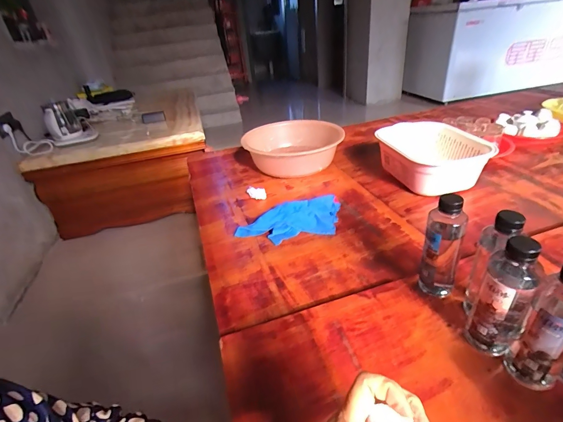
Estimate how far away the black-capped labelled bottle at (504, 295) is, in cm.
40.5
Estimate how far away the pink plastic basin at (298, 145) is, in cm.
107.2
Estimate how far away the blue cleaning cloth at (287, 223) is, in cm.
75.9
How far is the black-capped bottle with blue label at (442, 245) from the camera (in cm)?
50.1
